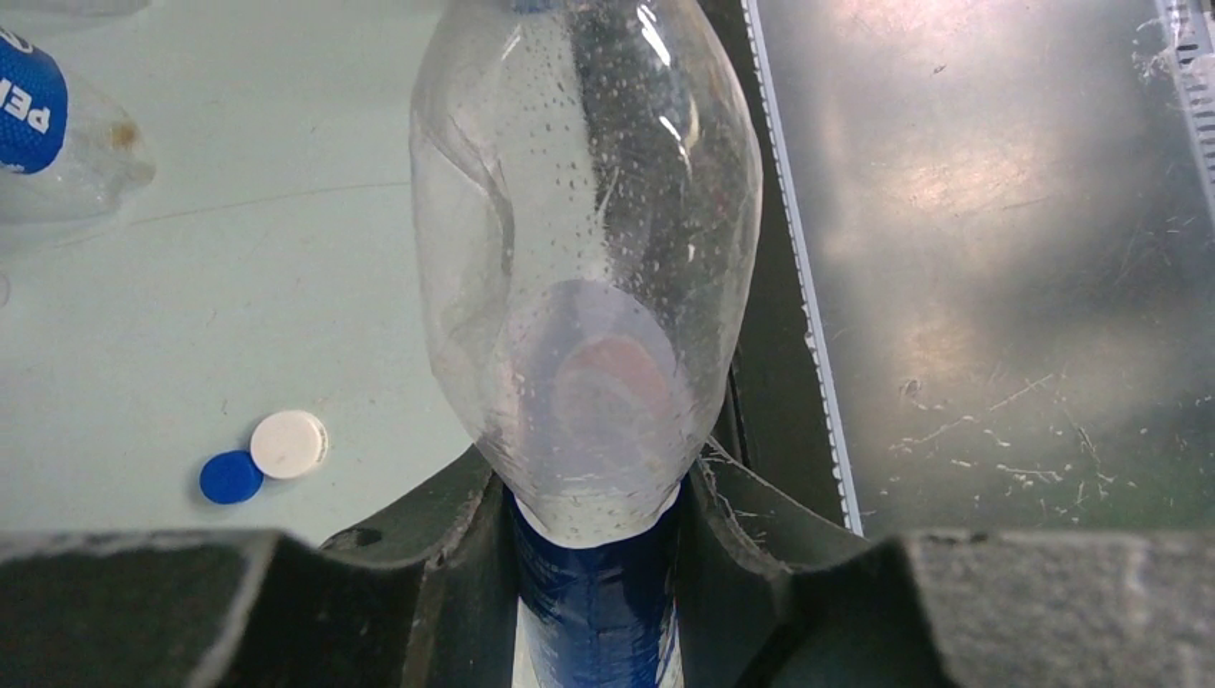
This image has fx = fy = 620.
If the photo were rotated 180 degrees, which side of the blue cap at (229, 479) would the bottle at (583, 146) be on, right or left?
left
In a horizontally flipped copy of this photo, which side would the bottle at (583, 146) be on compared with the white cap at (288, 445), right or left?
left
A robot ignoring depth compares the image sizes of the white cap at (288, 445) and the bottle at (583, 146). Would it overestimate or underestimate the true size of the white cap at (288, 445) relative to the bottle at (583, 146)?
underestimate
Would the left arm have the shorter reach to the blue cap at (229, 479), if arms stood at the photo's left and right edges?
yes
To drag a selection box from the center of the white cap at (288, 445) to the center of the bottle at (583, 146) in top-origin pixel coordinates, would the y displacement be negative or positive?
negative
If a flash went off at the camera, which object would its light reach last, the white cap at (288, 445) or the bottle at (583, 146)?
the white cap
